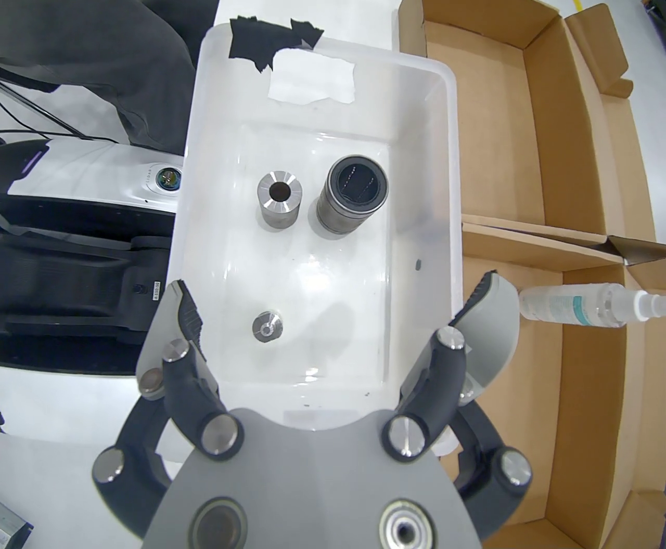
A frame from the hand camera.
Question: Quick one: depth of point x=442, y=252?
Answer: 18.9cm.

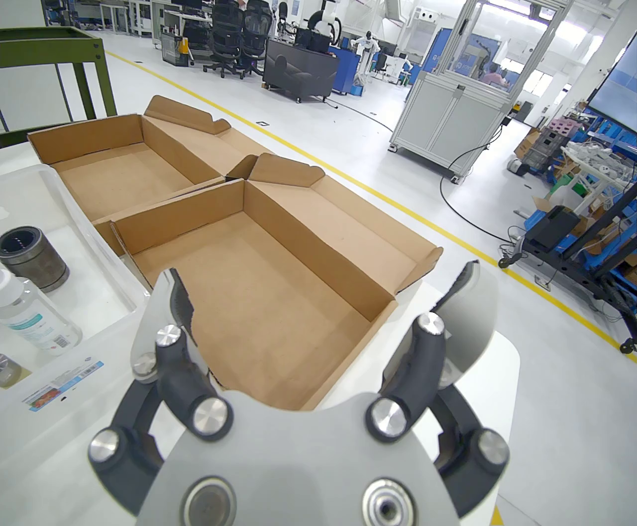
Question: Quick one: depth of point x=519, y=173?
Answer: 306.5cm.

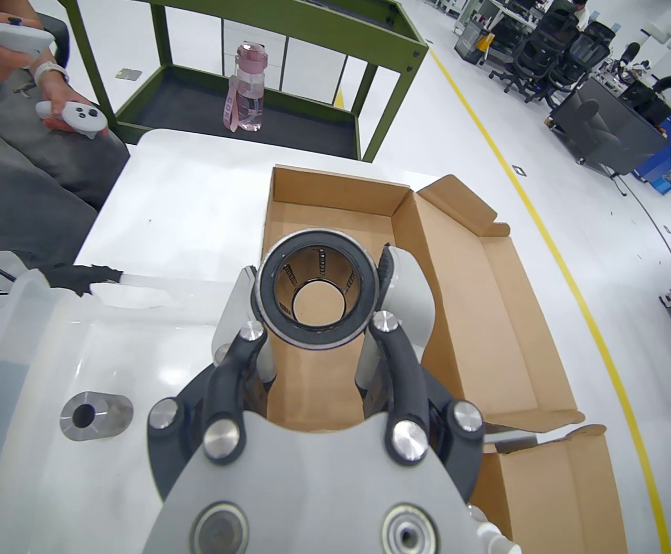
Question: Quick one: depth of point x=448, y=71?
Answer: 271.8cm.

